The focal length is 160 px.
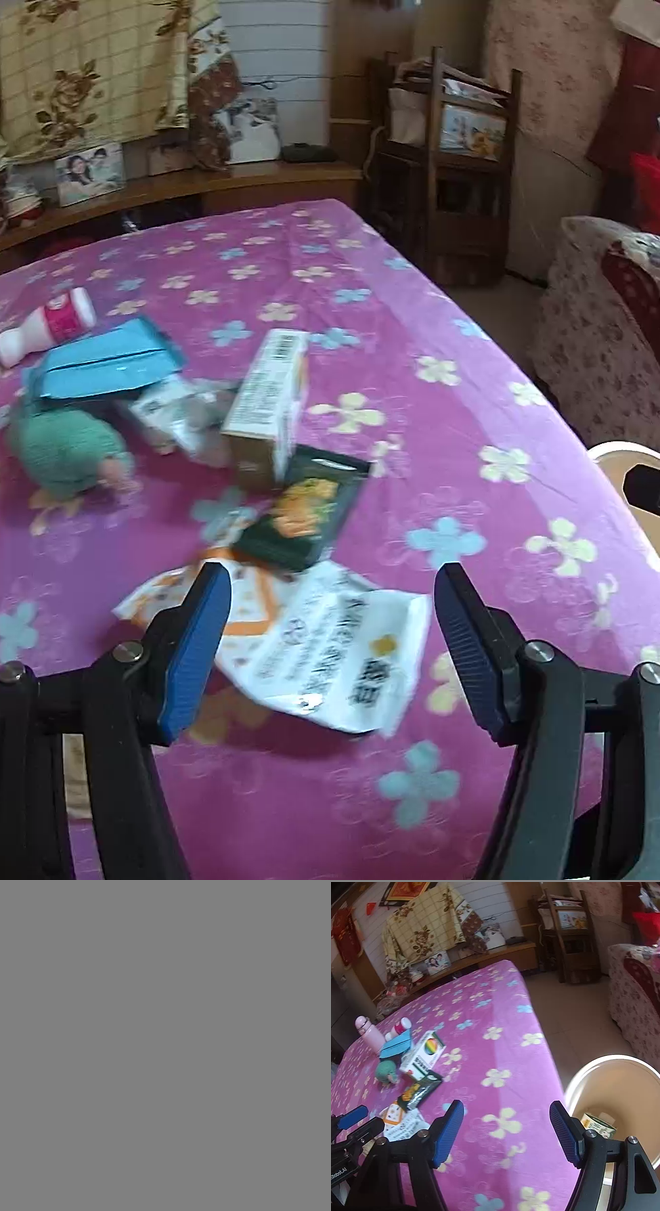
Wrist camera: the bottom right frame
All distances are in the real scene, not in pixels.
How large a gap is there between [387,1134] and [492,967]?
2.360ft

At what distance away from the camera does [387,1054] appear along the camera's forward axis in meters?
0.33

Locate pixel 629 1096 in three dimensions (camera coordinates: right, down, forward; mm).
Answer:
(348, 123, 278)

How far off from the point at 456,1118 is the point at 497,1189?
0.368ft

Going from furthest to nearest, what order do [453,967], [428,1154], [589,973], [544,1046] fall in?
[453,967]
[589,973]
[544,1046]
[428,1154]

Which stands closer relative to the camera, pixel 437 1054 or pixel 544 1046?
pixel 544 1046

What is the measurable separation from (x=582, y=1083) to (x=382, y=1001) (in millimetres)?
1865

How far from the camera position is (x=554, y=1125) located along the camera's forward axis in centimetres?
9.6

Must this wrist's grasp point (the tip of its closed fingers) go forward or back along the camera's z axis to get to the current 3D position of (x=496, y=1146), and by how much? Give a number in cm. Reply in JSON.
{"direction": "forward", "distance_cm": 3.3}

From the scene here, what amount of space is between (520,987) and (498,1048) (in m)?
0.25

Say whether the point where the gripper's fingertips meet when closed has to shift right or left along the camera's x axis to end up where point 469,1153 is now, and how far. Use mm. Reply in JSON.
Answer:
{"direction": "left", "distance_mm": 44}

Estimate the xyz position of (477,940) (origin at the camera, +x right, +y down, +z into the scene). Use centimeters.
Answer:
(-18.8, -102.5, 123.4)

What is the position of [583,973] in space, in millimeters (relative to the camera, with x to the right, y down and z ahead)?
(739, -650, 1082)

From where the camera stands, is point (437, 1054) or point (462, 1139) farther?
point (437, 1054)

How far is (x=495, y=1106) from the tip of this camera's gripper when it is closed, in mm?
80

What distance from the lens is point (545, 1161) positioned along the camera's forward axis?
5.04 inches

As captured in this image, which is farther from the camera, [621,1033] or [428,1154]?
[621,1033]

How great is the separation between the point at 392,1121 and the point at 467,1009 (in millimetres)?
333

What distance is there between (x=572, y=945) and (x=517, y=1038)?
1.36 metres

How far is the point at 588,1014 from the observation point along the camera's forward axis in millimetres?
878

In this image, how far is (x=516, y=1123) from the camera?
0.17 metres

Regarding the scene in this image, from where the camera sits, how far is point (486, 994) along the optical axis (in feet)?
1.49

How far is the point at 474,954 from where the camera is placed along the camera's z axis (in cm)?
143.4

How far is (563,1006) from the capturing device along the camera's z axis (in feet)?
3.33

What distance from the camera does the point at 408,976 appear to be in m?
1.35

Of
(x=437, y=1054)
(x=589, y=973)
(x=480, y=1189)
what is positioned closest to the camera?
(x=480, y=1189)

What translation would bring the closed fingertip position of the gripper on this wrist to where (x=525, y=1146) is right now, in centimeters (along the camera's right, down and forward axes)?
(2.4, 6.5, 2.3)
